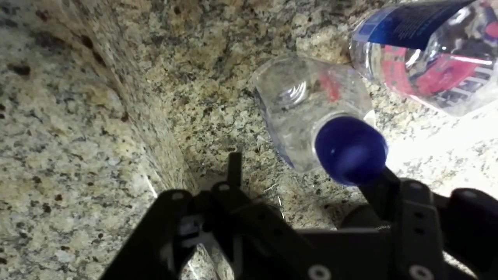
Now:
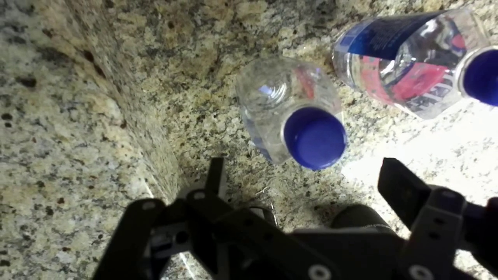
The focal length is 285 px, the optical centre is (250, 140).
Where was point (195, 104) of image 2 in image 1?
[202, 95]
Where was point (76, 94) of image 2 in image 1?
[73, 83]
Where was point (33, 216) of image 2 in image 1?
[30, 213]
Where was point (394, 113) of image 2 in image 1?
[413, 108]
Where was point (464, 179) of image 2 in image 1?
[485, 179]
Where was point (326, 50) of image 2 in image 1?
[343, 39]
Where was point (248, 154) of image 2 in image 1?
[257, 150]
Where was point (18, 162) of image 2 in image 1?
[13, 156]
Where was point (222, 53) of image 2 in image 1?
[231, 41]
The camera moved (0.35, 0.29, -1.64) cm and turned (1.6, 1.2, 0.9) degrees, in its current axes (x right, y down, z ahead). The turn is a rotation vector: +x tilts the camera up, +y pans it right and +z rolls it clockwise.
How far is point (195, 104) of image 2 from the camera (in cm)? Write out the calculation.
Same point in image 1: (202, 95)
Lens distortion: small
Without the rotation = (202, 95) rotated by (-1.6, -1.2, -0.9) degrees = (195, 104)
Shift in x = 195 − 195 = 0 px, too small to triangulate
Estimated depth ≈ 31.0 cm
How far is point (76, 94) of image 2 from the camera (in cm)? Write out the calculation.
Same point in image 1: (73, 83)
Lens distortion: small
Without the rotation = (73, 83) rotated by (-1.6, -1.2, -0.9) degrees = (65, 93)
Shift in x = 65 − 76 = -11 px
Pixels from centre = 65 − 250 = -185 px
Depth = (focal length × move right − pixels from centre × move ahead) ÷ shift = (285 × 0.35 − (-185) × (-1.64)) ÷ (-11) = (99.75 − 303.4) ÷ (-11) = -203.65 ÷ (-11) = 18.5 cm
